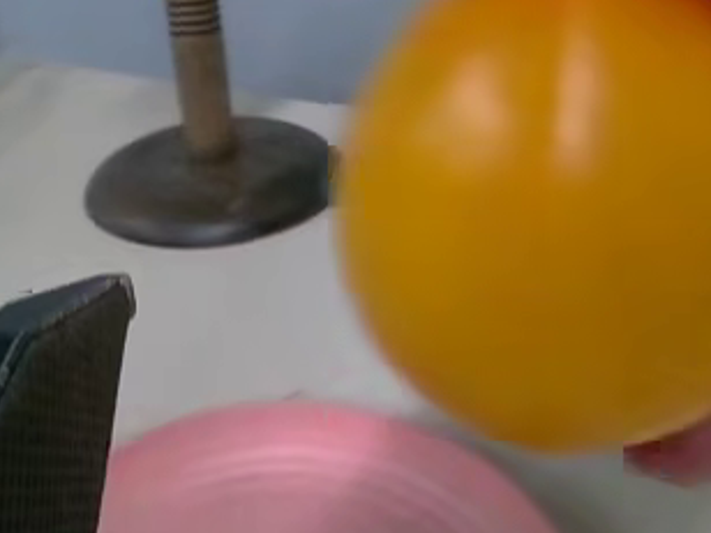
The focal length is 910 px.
[request] please estimate depth for pixel (153,139)
(in cm) Just the number.
[reply] 59.9
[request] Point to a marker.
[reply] Not in frame
[request] Please report the distance between the lens and pixel (659,192). (in cm) Just the number.
[reply] 10.6
